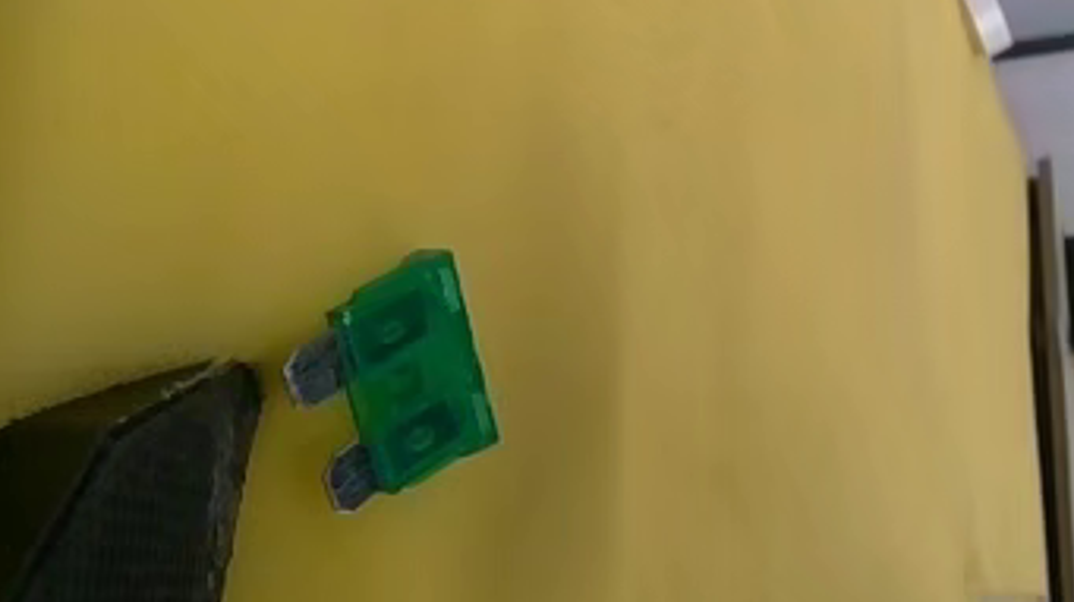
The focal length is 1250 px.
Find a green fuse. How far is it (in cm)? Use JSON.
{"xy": [414, 379], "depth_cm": 10.7}
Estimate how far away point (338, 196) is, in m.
0.117
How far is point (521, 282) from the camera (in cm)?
14.6
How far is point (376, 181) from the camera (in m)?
0.123
